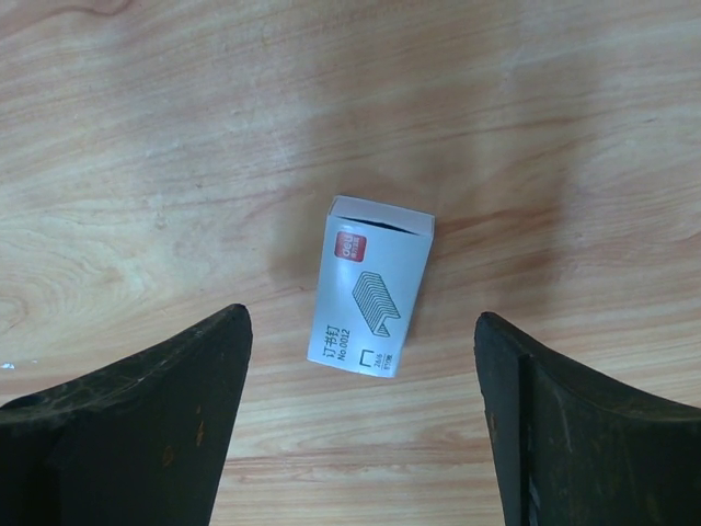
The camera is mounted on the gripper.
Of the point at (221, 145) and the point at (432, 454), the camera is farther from the point at (432, 454).
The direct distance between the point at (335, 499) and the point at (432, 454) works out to 5.9 cm.
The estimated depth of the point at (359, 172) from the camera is 13.9 cm.
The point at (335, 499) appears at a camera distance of 22.2 cm.
